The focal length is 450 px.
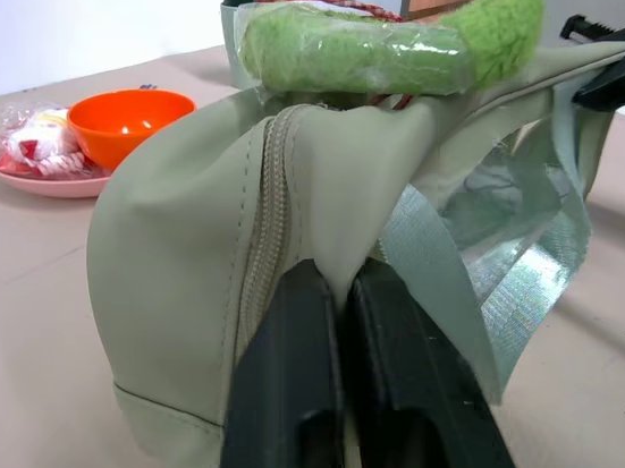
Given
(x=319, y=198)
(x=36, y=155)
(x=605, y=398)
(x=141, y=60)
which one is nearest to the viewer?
(x=319, y=198)

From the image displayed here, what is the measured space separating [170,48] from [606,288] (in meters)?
0.718

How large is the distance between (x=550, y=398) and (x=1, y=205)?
431mm

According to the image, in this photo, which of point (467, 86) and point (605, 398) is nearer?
point (467, 86)

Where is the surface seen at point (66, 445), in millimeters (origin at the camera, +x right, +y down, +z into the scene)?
(-112, 97, 192)

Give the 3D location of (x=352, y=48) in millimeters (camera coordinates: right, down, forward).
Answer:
(10, -46, 112)

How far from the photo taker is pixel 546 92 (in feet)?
0.557

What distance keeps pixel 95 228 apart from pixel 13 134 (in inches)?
12.60

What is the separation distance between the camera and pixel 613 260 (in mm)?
323

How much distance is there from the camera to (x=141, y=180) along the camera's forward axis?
122 millimetres

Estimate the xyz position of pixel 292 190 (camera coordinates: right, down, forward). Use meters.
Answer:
(-0.005, -0.010, 0.102)

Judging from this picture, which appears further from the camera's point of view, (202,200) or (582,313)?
(582,313)

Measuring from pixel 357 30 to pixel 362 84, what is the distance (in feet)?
0.046

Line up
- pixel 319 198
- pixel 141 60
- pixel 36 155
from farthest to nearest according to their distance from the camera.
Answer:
pixel 141 60, pixel 36 155, pixel 319 198

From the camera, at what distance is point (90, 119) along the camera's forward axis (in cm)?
39.7

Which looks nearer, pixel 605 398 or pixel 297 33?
pixel 297 33

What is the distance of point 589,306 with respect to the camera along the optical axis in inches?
11.18

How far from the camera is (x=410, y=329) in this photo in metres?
0.066

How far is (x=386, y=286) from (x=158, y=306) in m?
0.072

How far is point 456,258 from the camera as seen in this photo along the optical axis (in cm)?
11.7

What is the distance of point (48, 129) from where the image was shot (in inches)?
14.41

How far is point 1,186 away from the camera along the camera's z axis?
1.304 ft

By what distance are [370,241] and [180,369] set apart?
0.070 m
